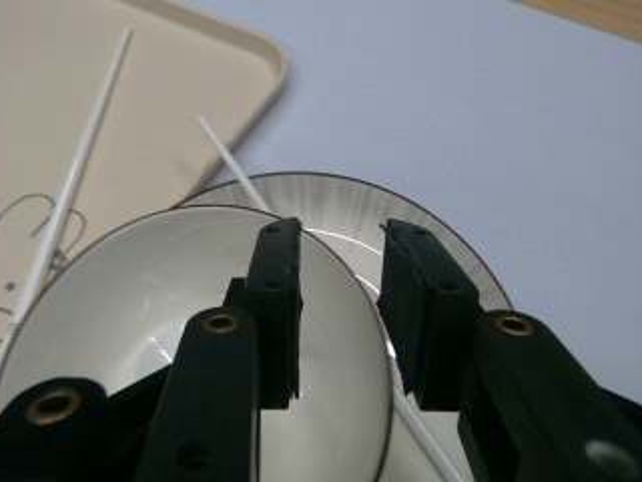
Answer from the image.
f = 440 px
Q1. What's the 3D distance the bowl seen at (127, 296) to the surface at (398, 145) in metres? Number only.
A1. 0.17

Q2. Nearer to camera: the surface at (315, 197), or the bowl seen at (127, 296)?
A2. bowl seen at (127, 296)

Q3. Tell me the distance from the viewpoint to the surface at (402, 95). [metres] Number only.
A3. 0.28

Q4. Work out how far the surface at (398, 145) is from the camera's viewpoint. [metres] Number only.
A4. 0.26

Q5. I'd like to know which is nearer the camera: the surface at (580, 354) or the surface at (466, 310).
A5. surface at (466, 310)

